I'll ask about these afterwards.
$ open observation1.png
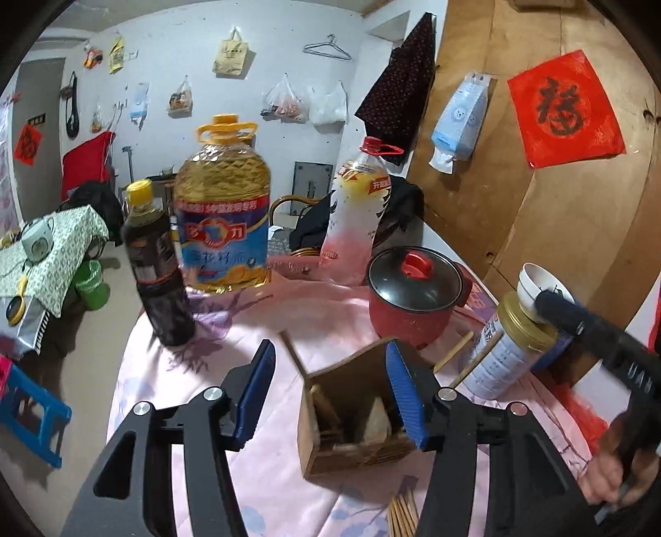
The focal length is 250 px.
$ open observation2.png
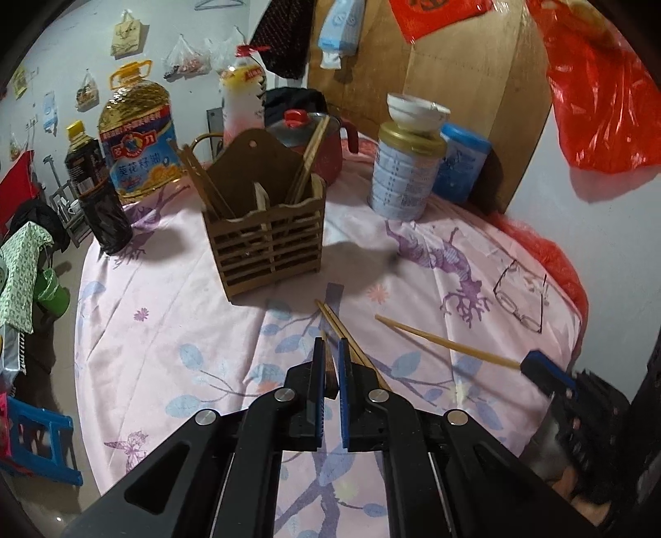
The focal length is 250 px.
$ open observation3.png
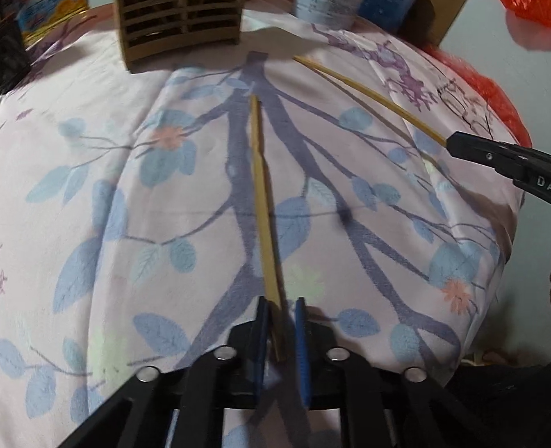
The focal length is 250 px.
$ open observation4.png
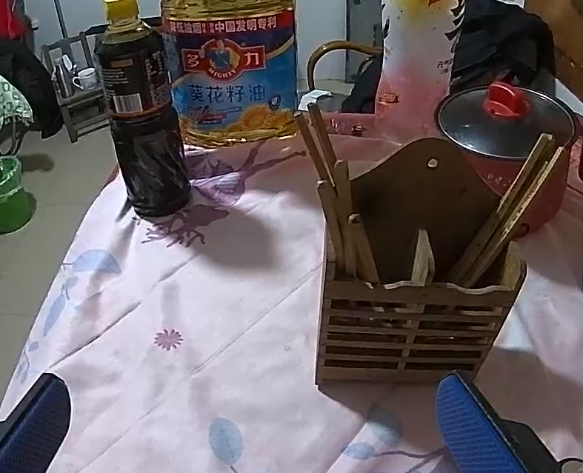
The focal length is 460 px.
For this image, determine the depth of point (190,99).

roughly 54.2 centimeters

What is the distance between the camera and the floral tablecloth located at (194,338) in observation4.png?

roughly 41.2 centimeters

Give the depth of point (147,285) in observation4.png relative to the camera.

roughly 46.1 centimeters

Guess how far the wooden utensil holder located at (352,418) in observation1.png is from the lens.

roughly 25.3 centimeters

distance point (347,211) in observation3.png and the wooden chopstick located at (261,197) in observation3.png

roughly 5.8 centimeters

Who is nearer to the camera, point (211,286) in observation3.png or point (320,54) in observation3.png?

point (211,286) in observation3.png

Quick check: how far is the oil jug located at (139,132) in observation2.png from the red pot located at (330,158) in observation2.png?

roughly 38.4 centimeters

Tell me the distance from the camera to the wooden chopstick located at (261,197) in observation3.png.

roughly 15.6 centimeters

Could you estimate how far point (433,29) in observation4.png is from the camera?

roughly 49.0 centimeters

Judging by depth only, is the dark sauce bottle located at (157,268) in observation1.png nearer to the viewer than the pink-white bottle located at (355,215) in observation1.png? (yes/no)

yes

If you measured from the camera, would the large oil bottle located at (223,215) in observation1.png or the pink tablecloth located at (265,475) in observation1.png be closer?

the pink tablecloth

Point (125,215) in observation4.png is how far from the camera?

roughly 53.8 centimeters

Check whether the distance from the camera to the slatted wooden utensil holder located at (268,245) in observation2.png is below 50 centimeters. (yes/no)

yes

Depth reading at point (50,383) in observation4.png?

roughly 9.8 centimeters

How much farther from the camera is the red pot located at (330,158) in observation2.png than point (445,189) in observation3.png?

25.3 centimeters

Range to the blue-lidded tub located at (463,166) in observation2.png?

roughly 47.5 centimeters

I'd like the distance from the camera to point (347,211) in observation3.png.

roughly 16.4 centimeters

